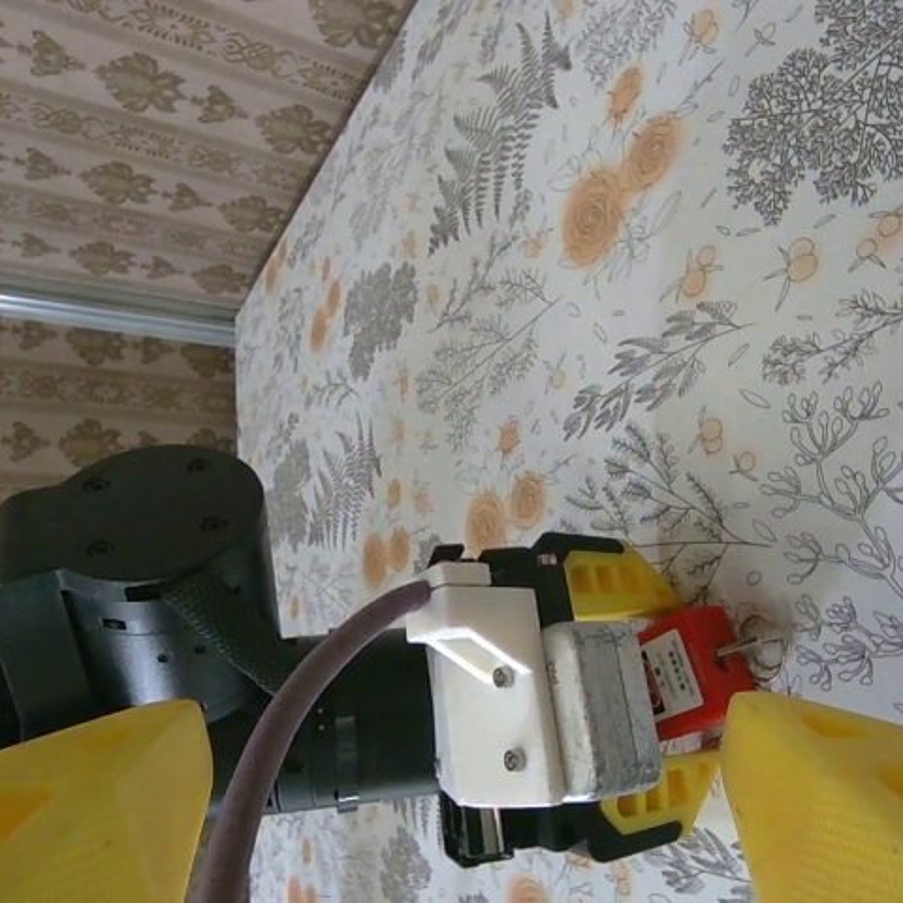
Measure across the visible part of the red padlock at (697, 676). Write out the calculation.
Real size: about 3.9 cm
Edges: (680, 612), (711, 726)
Size in pixels = sqrt((711 - 680)^2 + (726 - 612)^2) = 118 px
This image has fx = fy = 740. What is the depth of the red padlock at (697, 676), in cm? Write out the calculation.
Depth = focal length * real size / size in pixels = 740 * 3.9 / 118 = 24.5 cm
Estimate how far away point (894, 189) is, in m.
0.226
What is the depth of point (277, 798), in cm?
23.0
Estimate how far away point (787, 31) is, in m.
0.263
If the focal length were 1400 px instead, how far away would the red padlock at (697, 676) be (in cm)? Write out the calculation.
Depth = focal length * real size / size in pixels = 1400 * 3.9 / 118 = 46.3 cm
